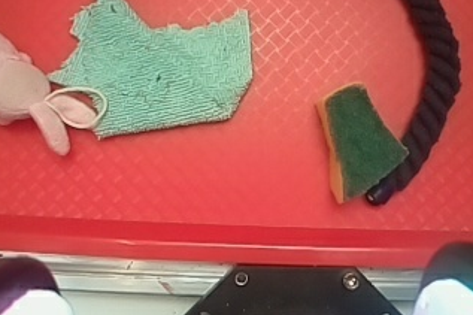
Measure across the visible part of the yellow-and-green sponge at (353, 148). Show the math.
True size ≈ 5.4 cm
Opposite edges: (322, 101), (377, 183)
Size in pixels = sqrt((377 - 322)^2 + (183 - 101)^2) = 99 px
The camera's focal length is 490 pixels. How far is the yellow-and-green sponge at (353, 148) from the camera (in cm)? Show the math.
Distance from the camera = focal length * true size / size in pixels = 490 * 5.4 / 99 = 26.7 cm
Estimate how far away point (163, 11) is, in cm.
29.6
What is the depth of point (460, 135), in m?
0.282
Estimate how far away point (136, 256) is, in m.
0.272
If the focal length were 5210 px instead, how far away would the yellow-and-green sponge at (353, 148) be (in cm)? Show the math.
Distance from the camera = focal length * true size / size in pixels = 5210 * 5.4 / 99 = 284.2 cm
